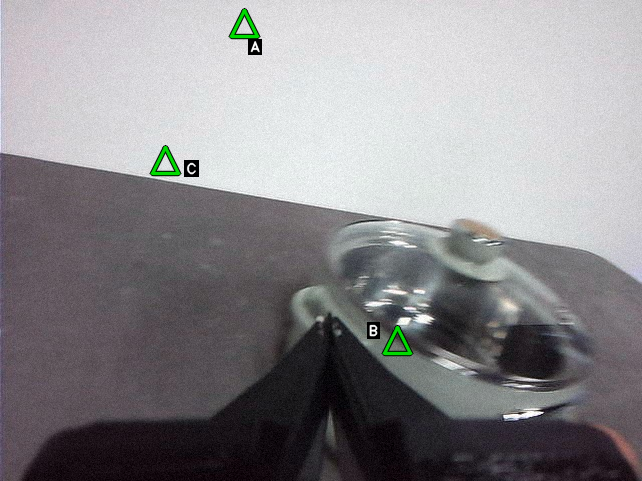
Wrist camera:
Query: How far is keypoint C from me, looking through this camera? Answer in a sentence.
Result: Keypoint C sits about 76.4 cm away.
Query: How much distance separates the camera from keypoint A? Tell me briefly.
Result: Around 68.5 cm.
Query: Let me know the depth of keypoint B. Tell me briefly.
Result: Somewhere near 30.7 cm.
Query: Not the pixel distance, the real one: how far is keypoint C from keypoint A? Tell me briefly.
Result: Looks like 25.4 cm.
